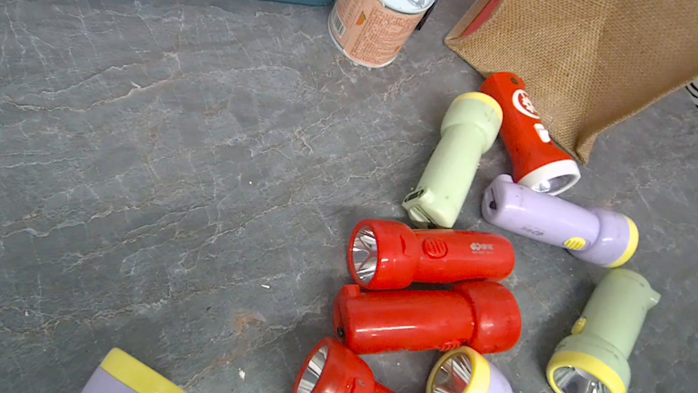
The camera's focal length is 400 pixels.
Q1. Considering the location of the red flashlight located at <396, 255>, what displacement along the camera's left/right, up/down and forward/back would the pale green flashlight located at <472, 120> need to reach it? (Unit: inches) A rough figure will do. Count left and down and forward as positive. Answer in JSON.
A1. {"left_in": 3, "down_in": 4, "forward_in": -3}

Q2. Based on the image, is the lilac flashlight located at <596, 235> less than 2.9 inches across? Answer in JSON.
A2. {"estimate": true}

Q3. Keeping the pale green flashlight located at <472, 120> where it is, which way must the lilac flashlight located at <596, 235> be moved to reach it, right or left? Answer in JSON.
A3. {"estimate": "left"}

Q4. Assuming the lilac flashlight located at <596, 235> stays put, should the pale green flashlight located at <472, 120> be carried down or up in the picture to reach it? Answer in JSON.
A4. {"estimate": "down"}

